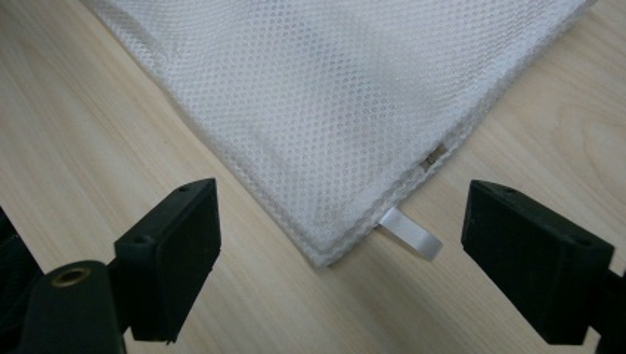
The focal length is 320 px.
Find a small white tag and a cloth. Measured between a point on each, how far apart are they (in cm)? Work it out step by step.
Small white tag: at (396, 221), depth ~ 15.9 cm
Cloth: at (332, 92), depth ~ 17.6 cm
Offset in the image plane ~ 7.5 cm
Depth offset = 17.6 - 15.9 = 1.7 cm
Distance = sqrt(offset in the image plane**2 + depth offset**2) = sqrt(7.5**2 + 1.7**2) = 7.7 cm
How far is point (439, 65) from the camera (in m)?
0.171
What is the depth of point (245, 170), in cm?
17.2
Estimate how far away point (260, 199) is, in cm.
17.0
